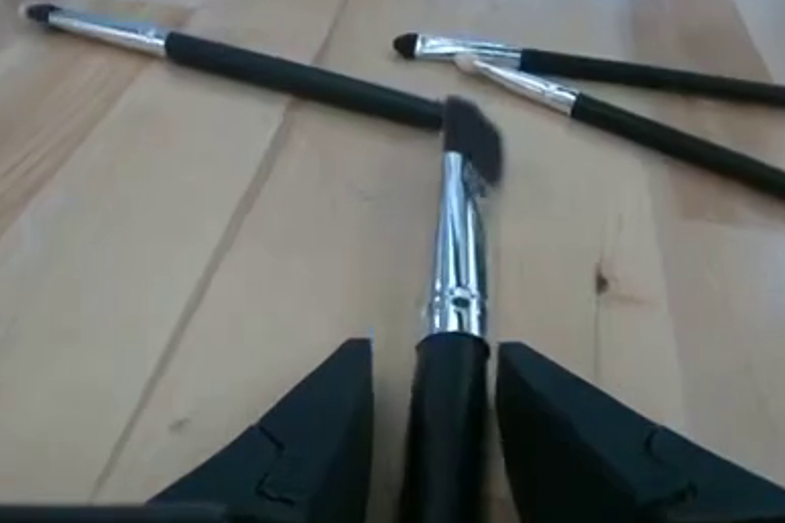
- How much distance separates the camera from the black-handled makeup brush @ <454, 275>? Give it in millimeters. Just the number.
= 125
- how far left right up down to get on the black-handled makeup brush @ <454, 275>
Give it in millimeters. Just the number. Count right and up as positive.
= 4, 10
